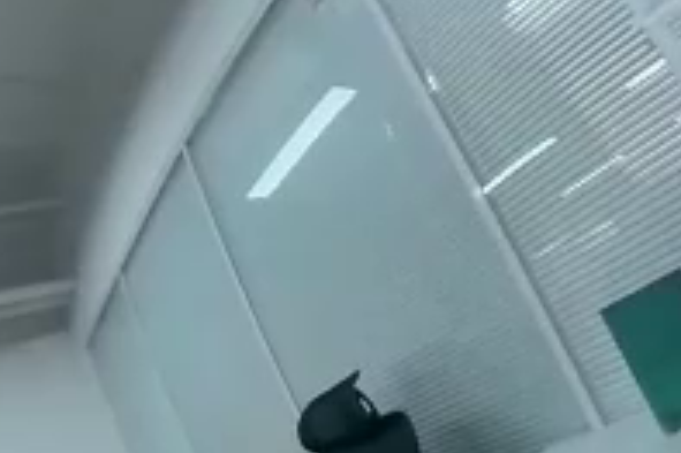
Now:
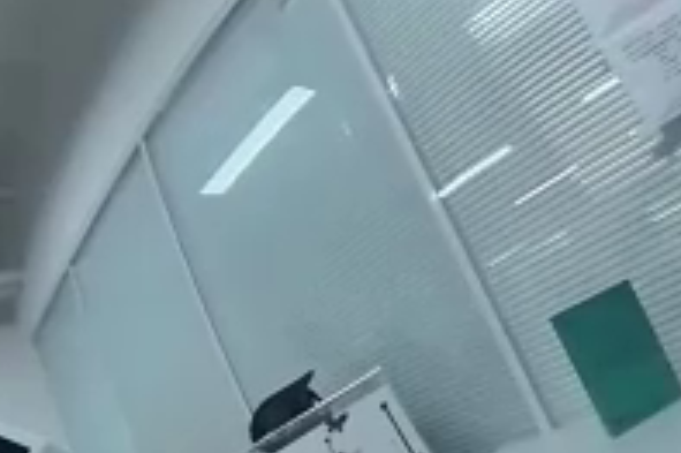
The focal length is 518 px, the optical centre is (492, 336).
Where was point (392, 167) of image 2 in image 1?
[435, 163]
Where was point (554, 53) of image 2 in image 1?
[595, 36]
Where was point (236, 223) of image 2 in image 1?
[282, 225]
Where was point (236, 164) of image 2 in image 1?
[280, 167]
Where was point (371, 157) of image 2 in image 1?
[412, 152]
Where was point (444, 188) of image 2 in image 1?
[488, 183]
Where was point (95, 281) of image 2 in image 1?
[146, 287]
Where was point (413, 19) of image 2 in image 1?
[446, 9]
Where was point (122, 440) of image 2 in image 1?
[178, 443]
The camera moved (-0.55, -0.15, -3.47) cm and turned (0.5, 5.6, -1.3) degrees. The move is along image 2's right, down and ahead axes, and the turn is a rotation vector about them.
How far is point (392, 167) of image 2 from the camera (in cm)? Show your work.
In image 1: (435, 163)
Lens distortion: small
Without the rotation = (435, 163) rotated by (-0.5, -5.6, 1.3) degrees = (387, 164)
Disparity in x = 387 − 392 = -5 px, too small to triangulate
Depth ≈ 136.3 cm
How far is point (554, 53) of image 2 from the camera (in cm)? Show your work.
In image 1: (595, 36)
Lens distortion: too large to triangulate
Depth ≈ 109.9 cm
